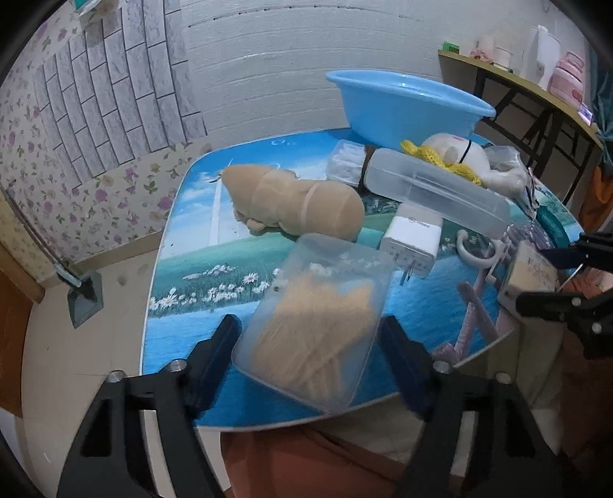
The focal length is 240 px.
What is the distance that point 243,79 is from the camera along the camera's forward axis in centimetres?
54.6

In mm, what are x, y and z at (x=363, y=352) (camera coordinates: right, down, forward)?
(25, 44, 100)

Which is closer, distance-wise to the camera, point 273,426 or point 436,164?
point 273,426

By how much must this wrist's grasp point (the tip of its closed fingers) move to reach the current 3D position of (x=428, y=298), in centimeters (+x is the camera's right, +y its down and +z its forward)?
(8.1, -0.7, 1.0)

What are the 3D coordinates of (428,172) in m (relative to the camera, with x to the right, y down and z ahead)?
(0.076, -0.053, 0.128)

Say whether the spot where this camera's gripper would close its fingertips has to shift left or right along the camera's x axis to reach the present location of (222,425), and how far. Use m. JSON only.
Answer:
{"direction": "left", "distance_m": 0.047}

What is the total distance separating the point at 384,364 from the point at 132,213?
1.039 meters

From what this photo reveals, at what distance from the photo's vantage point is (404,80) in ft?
1.051

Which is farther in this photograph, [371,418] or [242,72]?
[242,72]

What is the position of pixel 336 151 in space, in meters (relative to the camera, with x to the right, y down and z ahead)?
(0.028, -0.102, 0.212)

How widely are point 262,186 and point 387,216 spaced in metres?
0.107

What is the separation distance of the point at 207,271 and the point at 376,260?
0.403ft

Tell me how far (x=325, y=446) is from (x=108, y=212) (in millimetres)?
1090

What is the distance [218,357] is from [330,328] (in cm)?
5.2

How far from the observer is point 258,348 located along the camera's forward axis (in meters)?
0.103

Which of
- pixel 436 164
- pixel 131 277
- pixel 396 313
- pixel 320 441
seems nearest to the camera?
pixel 320 441

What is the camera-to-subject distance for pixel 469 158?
157mm

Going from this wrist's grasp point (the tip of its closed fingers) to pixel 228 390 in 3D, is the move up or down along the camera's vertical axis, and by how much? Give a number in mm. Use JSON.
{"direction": "down", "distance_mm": 41}

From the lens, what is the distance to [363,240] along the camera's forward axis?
17.7 centimetres

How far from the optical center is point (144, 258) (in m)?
0.904

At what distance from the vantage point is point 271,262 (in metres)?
0.170

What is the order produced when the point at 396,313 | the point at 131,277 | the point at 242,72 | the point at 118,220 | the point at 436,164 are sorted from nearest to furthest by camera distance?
the point at 396,313
the point at 436,164
the point at 242,72
the point at 118,220
the point at 131,277

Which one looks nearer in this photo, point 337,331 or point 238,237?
point 337,331

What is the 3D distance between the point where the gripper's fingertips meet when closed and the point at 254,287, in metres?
0.047

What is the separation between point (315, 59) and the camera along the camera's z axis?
1.778 ft

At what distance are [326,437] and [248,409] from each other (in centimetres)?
4.5

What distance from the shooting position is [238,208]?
17.6 centimetres
